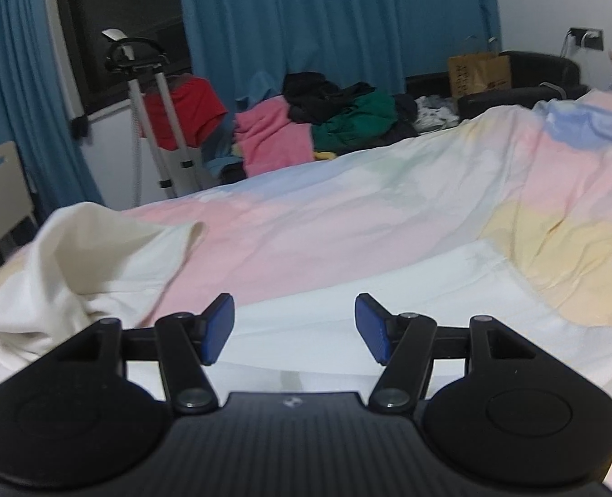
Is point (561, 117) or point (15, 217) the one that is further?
point (15, 217)

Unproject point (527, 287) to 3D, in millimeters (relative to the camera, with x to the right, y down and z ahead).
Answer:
(216, 42, 277)

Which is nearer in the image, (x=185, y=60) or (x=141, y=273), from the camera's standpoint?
(x=141, y=273)

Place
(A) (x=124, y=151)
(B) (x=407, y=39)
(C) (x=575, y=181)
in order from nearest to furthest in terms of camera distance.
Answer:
1. (C) (x=575, y=181)
2. (B) (x=407, y=39)
3. (A) (x=124, y=151)

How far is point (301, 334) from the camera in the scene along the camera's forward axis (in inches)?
11.69

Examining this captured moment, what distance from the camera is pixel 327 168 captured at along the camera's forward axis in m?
0.578

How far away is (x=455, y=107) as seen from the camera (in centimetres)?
126.0

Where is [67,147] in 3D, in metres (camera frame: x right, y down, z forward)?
(-1.269, -0.520, 1.411)

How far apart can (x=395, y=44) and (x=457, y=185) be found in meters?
1.225

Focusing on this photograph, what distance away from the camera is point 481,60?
3.663 feet

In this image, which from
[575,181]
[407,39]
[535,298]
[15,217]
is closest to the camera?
[535,298]

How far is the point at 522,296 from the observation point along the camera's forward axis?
273mm

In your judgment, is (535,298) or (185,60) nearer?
(535,298)

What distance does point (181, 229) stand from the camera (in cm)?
51.4

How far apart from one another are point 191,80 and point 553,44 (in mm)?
1589

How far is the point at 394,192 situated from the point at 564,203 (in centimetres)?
25.5

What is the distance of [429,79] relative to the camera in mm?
1394

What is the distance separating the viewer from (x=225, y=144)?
1.389m

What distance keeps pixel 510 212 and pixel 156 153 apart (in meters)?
1.103

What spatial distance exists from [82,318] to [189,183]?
107.2cm

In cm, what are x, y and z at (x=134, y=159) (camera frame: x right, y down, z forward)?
(-91.6, -46.8, 159.8)

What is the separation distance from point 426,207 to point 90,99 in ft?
6.236

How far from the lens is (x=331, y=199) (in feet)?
1.636
